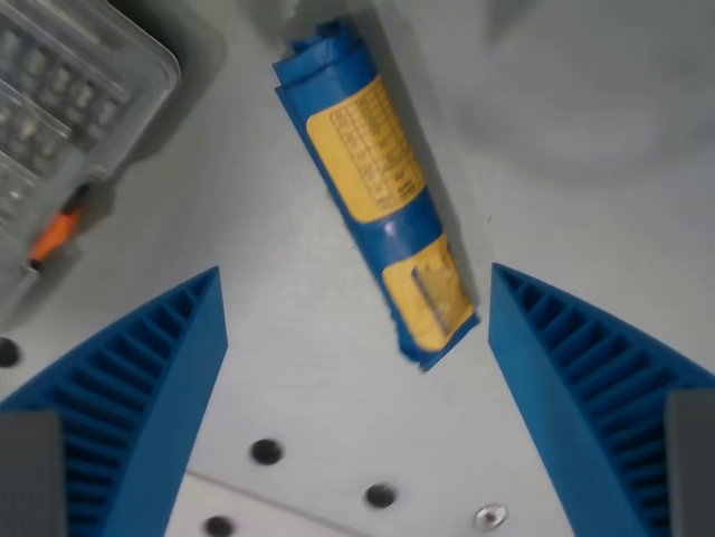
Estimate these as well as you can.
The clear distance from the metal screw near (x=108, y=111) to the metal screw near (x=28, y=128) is 0.9 in.
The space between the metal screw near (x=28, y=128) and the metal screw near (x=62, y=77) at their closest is 0.6 in.
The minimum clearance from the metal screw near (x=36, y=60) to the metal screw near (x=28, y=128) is 0.7 in.
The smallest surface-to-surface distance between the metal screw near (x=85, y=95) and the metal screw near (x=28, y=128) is 0.7 in.
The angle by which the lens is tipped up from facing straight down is 25 degrees.
